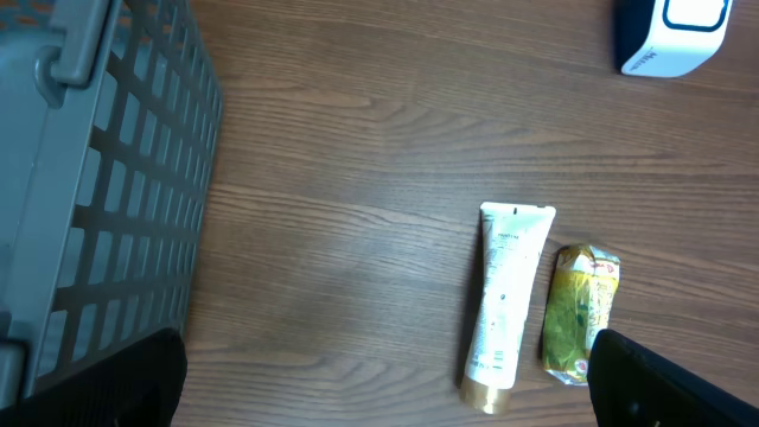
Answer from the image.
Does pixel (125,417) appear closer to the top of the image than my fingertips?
No.
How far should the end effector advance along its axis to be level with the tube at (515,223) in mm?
Counting only the direction the gripper points, the tube at (515,223) is ahead of the jaw tips by 285 millimeters.
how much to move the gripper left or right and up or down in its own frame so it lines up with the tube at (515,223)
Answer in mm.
To center the tube at (515,223) on the tool axis, the gripper moves 139 millimeters right and 112 millimeters down.
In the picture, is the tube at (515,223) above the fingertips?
Yes.
